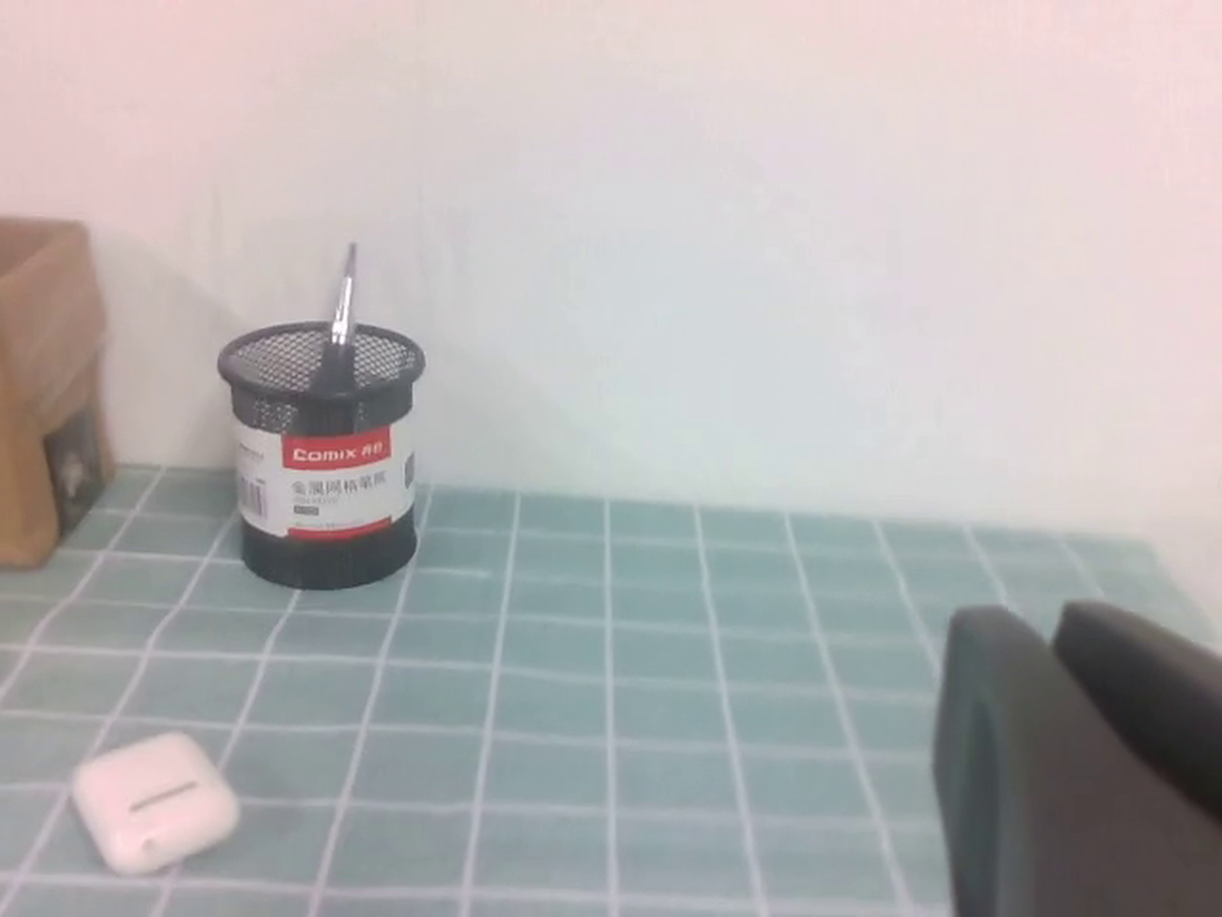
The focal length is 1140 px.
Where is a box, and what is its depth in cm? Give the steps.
Location: (58, 467)
Edges: (56, 220), (56, 543)
Span in the image = 543 - 220 = 323 px
Physical span ≈ 15.9 cm
Distance from the camera = focal length × physical span / span in the image = 1140 × 15.9 / 323 = 56.1 cm
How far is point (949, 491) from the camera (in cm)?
60.8
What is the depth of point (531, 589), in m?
0.531
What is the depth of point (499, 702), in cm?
45.6
